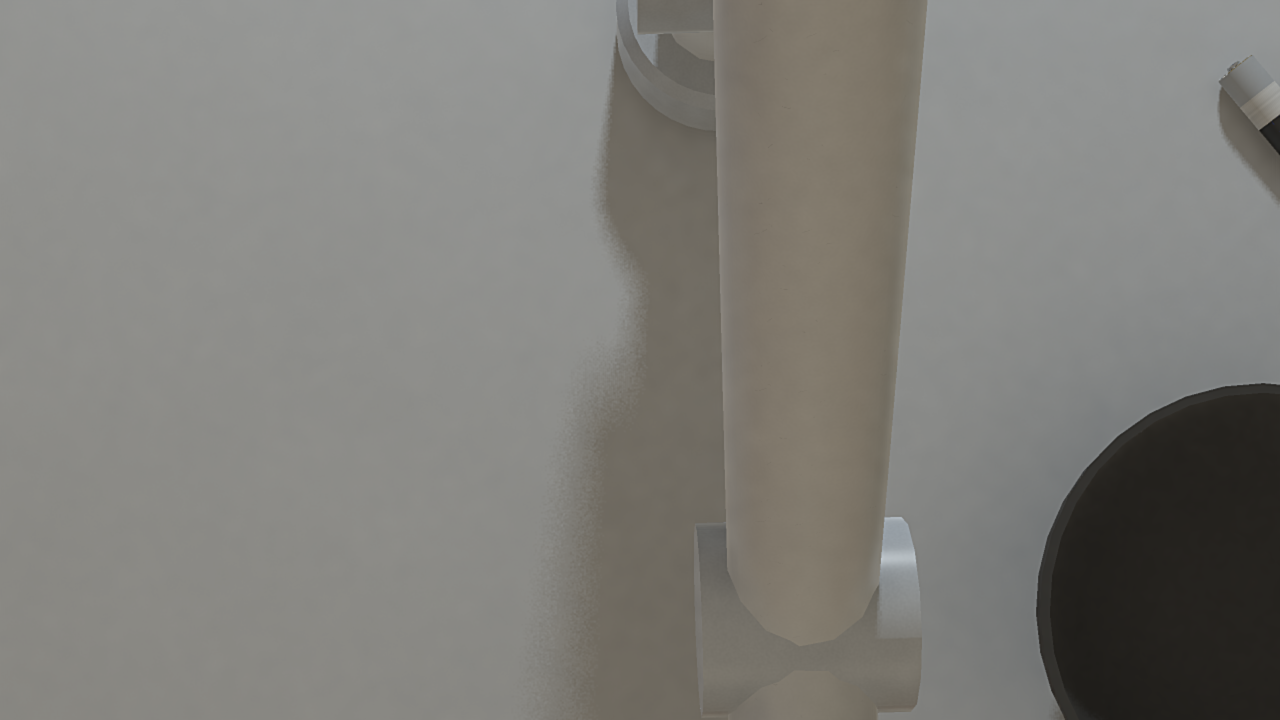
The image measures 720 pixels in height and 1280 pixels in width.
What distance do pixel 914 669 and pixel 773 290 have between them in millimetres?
149

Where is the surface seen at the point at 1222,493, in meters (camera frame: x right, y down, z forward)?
(0.195, 0.045, 0.604)

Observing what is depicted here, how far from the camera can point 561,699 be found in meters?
0.60

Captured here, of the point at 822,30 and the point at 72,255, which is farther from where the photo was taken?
the point at 72,255

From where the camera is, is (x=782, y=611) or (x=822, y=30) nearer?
(x=822, y=30)

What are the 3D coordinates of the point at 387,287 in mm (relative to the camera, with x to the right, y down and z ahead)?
(-87, -25, 620)

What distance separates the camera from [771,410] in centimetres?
41.8

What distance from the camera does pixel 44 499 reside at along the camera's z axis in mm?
610

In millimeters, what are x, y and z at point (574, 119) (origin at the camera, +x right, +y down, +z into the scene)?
(-23, -84, 628)

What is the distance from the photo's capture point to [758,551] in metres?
0.46

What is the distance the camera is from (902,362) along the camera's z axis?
0.62 metres

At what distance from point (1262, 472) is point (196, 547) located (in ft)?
1.17

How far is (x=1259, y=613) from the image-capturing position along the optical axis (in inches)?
23.74

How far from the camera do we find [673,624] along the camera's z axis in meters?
0.61

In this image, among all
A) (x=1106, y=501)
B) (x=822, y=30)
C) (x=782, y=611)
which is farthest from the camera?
(x=1106, y=501)

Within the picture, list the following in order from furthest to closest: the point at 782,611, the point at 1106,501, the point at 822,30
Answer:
1. the point at 1106,501
2. the point at 782,611
3. the point at 822,30

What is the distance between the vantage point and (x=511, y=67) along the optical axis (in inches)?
24.80

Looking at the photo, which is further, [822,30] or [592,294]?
[592,294]

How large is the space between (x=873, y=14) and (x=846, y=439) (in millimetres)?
123

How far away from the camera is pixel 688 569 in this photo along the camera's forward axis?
608mm

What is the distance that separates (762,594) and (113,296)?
0.27 metres

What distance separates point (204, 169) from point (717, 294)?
0.18m

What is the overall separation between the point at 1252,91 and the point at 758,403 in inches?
11.28
